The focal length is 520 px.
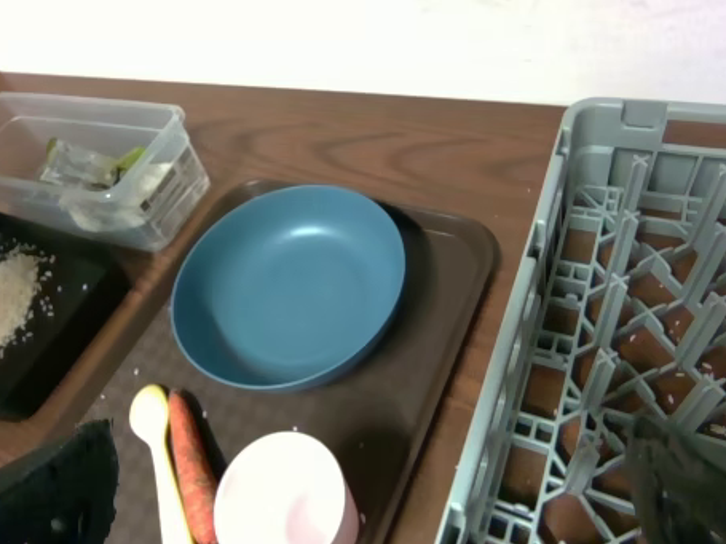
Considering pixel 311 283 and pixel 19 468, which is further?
pixel 311 283

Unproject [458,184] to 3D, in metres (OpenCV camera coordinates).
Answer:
(0.095, -0.087, 0.516)

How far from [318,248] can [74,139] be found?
373 mm

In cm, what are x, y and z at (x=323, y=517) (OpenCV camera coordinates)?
(-2.1, 13.2, 27.7)

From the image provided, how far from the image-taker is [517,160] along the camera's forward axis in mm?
517

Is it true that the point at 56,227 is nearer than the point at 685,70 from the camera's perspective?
No

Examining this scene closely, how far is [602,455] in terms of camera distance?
0.337 meters

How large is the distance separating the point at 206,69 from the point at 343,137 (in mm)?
260

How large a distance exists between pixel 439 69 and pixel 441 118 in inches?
2.10

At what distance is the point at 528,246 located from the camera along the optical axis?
13.08 inches

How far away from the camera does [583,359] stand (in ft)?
1.235

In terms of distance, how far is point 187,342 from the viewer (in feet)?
1.370

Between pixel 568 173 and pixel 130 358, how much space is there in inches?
16.42

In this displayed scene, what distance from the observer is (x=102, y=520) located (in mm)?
92

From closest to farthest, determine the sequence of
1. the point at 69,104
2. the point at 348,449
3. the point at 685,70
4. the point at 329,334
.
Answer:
the point at 348,449 < the point at 329,334 < the point at 685,70 < the point at 69,104

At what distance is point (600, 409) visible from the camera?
0.346 meters

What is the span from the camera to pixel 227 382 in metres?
0.380

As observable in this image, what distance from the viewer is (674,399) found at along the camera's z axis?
348mm

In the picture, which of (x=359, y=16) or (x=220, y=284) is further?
(x=359, y=16)

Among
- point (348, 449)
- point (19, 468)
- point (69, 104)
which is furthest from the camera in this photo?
point (69, 104)

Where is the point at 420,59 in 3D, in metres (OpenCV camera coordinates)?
(0.064, -0.235, 0.572)

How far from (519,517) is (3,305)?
1.799 ft

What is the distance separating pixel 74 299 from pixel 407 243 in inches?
13.79
